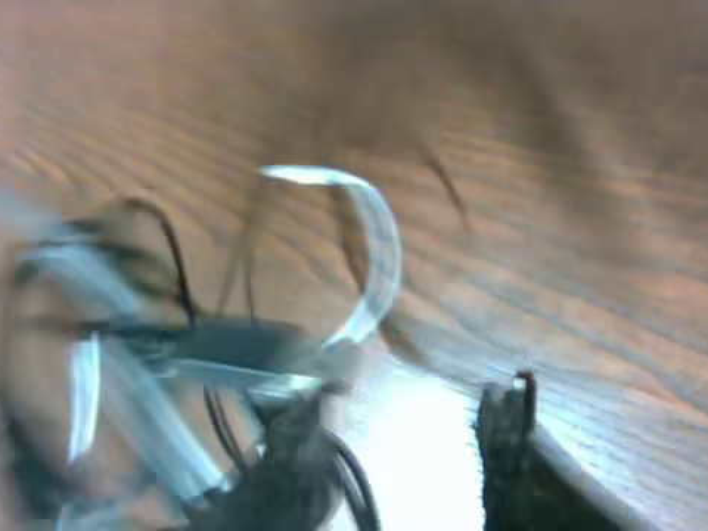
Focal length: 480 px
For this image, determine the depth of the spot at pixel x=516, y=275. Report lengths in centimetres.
20.8
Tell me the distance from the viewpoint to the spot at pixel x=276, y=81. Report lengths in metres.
0.283
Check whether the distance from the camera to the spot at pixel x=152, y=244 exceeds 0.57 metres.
no
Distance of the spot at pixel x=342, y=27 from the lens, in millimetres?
258
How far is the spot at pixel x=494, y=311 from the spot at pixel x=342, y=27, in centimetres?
17.1
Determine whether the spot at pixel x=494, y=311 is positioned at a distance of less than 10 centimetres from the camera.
no
